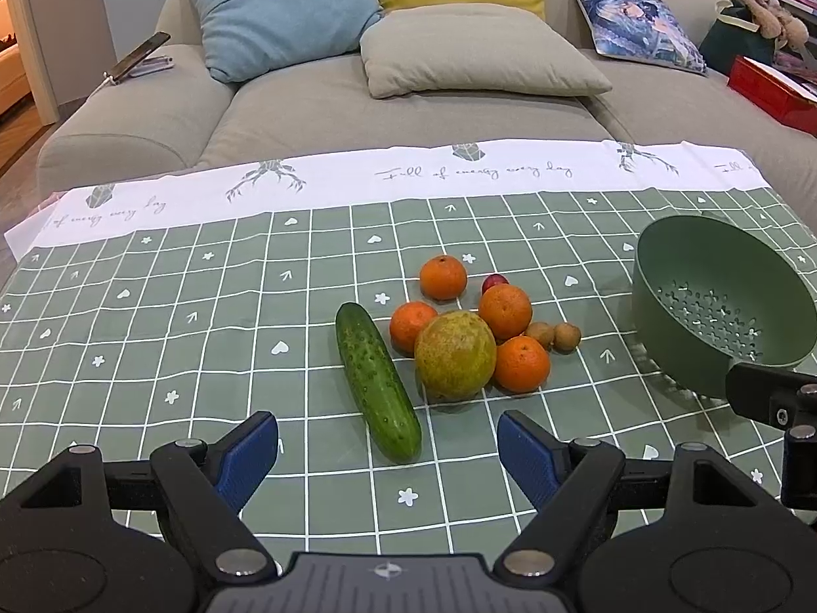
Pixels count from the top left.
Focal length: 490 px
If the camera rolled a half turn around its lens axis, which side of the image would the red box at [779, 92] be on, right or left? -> left
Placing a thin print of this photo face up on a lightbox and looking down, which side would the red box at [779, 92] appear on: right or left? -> right
